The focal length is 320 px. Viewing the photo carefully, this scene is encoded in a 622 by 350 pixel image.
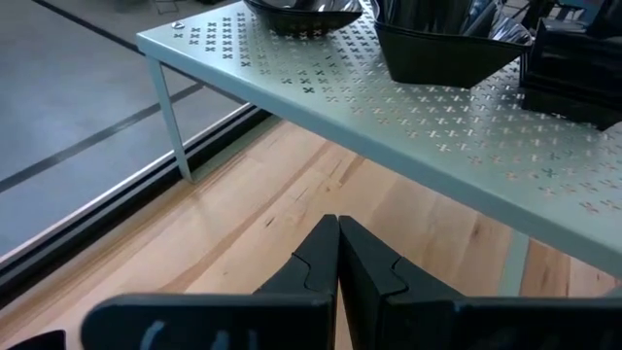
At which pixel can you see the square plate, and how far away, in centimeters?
(438,49), 17.4 centimeters

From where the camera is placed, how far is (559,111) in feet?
0.591

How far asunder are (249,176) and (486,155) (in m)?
0.246

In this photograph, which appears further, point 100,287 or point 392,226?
point 392,226

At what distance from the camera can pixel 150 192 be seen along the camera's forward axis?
0.307 metres

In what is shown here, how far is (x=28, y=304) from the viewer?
0.760ft

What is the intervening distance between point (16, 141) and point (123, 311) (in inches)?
86.43

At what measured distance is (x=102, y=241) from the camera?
27.4 centimetres

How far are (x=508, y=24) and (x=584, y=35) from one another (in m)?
0.040

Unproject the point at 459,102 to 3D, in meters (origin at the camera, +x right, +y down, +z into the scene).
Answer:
(0.087, -0.045, 0.188)

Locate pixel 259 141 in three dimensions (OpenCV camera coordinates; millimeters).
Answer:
(-66, -44, 389)

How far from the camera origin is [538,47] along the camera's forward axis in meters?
0.172

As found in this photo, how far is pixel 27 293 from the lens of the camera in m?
0.237

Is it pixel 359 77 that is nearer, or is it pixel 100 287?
pixel 359 77

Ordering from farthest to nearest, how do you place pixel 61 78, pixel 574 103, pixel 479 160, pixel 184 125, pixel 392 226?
1. pixel 61 78
2. pixel 184 125
3. pixel 392 226
4. pixel 574 103
5. pixel 479 160

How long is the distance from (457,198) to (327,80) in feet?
0.343

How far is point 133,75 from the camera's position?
2143mm

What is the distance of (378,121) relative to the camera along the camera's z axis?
167mm
